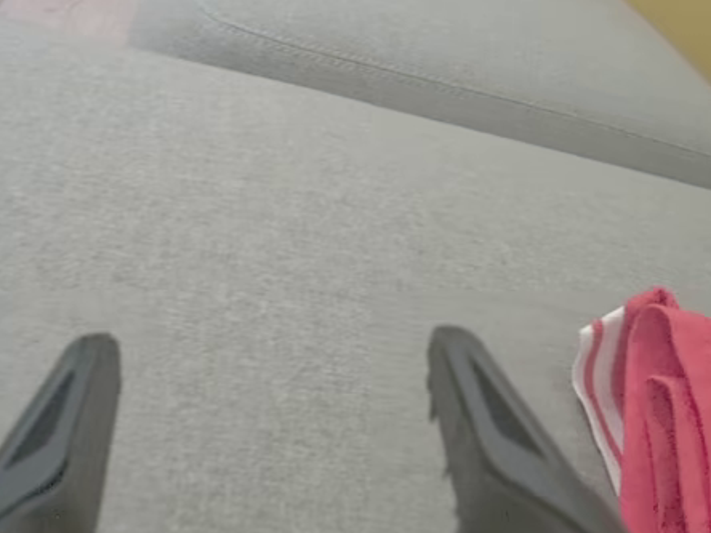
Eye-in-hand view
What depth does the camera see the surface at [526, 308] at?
29.9 cm or so.

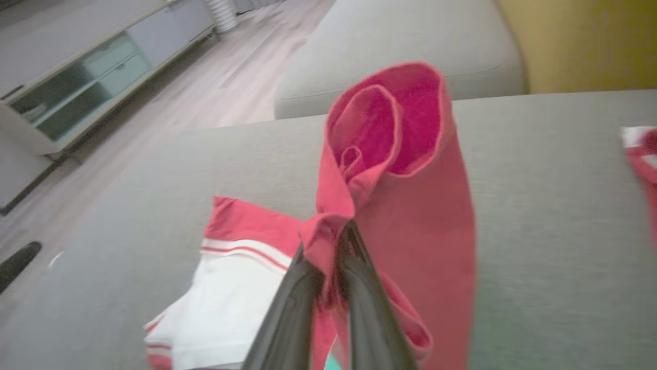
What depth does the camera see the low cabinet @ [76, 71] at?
170.9 cm or so.

